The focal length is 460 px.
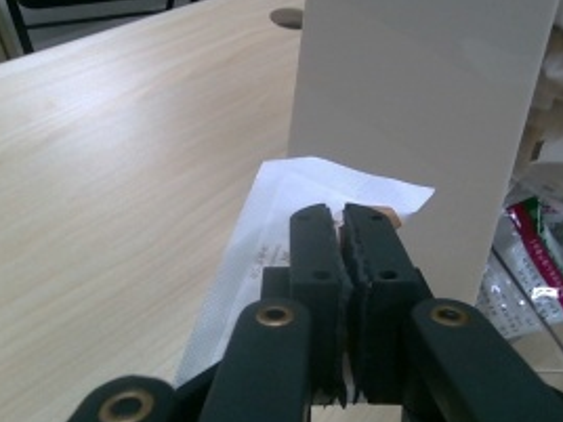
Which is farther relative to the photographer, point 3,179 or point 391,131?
point 3,179

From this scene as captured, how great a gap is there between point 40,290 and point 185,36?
0.29 meters

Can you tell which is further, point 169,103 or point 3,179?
point 169,103

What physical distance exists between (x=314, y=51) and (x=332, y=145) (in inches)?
1.60

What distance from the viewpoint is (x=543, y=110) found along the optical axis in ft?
0.46

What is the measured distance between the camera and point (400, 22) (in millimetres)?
143

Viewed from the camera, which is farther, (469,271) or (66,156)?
(66,156)

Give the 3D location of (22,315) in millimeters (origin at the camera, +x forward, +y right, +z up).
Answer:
(245, -138, -56)

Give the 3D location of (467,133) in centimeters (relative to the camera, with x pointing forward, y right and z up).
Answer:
(14.7, 6.0, 2.5)

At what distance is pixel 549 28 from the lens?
0.376 ft

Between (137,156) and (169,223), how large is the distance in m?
0.07

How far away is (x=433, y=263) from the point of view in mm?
189

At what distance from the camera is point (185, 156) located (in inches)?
13.30

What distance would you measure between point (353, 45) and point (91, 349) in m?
0.20

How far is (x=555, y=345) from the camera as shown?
0.870 feet

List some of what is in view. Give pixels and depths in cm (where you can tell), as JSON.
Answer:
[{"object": "red-and-green sachet", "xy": [543, 267], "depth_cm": 19.0}, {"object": "white packet", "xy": [295, 185]}, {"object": "white paper sachet", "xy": [288, 215]}]

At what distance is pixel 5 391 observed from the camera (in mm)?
220

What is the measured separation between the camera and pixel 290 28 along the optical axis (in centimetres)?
48.4
